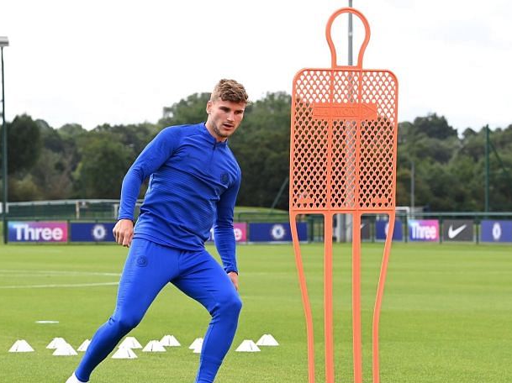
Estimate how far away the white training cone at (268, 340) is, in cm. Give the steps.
Endpoints: (256, 343), (278, 343)
Actual span: about 23.6 cm
Span in the image = 278 - 256 = 22 px
Focal length: about 1230 px
Depth = focal length * actual span / span in the image = 1230 * 23.6 / 22 = 1319.5 cm
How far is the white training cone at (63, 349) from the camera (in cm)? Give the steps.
Endpoints: (52, 354), (77, 354)
Actual span: about 24.4 cm
Span in the image = 77 - 52 = 25 px
Depth = focal length * actual span / span in the image = 1230 * 24.4 / 25 = 1200.5 cm
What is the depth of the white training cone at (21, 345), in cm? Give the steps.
Endpoints: (8, 350), (34, 349)
Actual span: about 25.7 cm
Span in the image = sqrt((34 - 8)^2 + (350 - 349)^2) = 26 px
Depth = focal length * actual span / span in the image = 1230 * 25.7 / 26 = 1215.8 cm
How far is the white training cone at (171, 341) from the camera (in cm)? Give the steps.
Endpoints: (159, 341), (179, 341)
Actual span: about 20.1 cm
Span in the image = 179 - 159 = 20 px
Depth = focal length * actual span / span in the image = 1230 * 20.1 / 20 = 1236.2 cm
